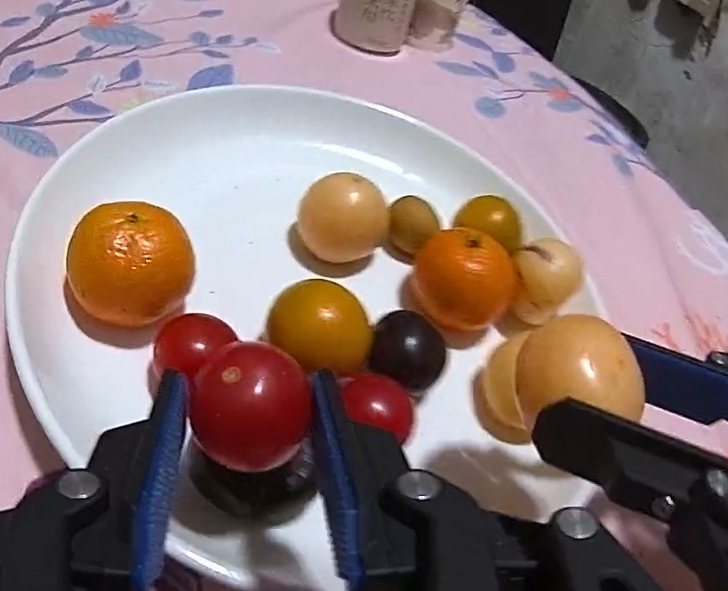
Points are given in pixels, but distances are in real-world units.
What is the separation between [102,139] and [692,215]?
46.4 centimetres

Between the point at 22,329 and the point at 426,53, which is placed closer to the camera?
the point at 22,329

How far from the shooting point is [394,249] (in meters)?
0.262

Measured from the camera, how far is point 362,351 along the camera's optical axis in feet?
0.608

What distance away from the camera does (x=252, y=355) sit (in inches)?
4.34

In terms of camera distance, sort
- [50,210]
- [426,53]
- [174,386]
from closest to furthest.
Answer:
[174,386] → [50,210] → [426,53]

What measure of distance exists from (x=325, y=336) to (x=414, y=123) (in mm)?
169

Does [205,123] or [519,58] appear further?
[519,58]

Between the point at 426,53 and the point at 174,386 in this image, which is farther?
the point at 426,53

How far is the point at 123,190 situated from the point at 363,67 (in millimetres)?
265

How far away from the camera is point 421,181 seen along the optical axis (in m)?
0.297

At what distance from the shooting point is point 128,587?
0.206ft

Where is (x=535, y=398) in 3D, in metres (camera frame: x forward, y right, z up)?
(0.132, 0.045, -0.027)

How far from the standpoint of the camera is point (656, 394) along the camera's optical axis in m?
0.151

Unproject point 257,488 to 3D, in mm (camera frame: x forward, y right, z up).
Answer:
(143, -28, -56)

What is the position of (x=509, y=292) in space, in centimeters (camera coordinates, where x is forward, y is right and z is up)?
(22.7, 6.4, 0.0)

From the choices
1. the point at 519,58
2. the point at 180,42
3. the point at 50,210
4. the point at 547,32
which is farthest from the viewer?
the point at 547,32

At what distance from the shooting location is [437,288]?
220 mm

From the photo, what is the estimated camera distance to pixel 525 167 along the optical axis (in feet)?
1.235

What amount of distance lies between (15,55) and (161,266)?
268 mm

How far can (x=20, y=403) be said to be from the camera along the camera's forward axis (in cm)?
15.7

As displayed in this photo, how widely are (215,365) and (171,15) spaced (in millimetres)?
386

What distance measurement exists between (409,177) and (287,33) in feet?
0.688
